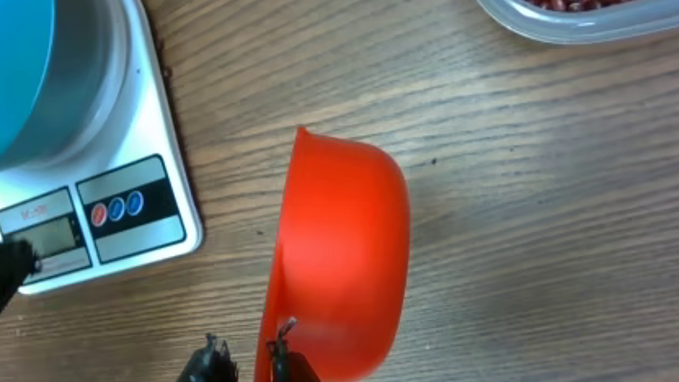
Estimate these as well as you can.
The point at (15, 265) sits 0.242 m from the camera.
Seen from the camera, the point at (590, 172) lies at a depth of 0.276 m.
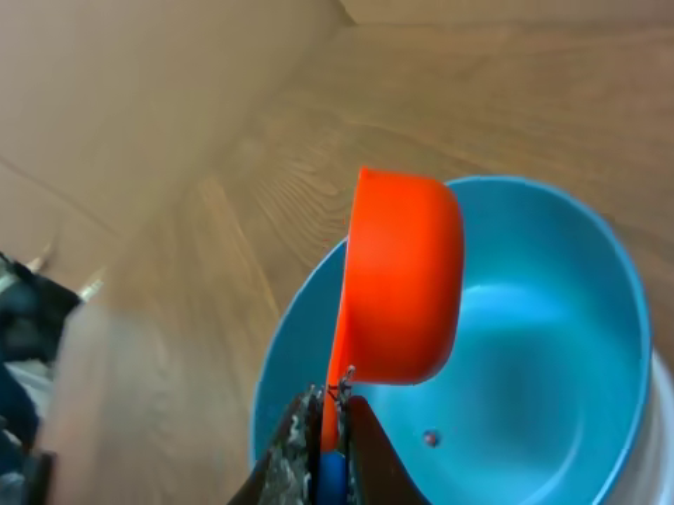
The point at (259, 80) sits 0.871 m from the camera.
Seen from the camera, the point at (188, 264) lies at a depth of 0.666 m.
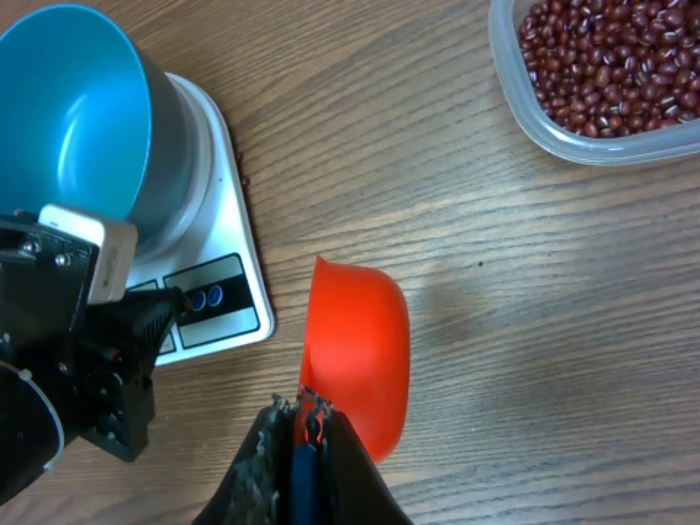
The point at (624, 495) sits 0.264 m from the camera.
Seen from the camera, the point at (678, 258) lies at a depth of 0.261 m.
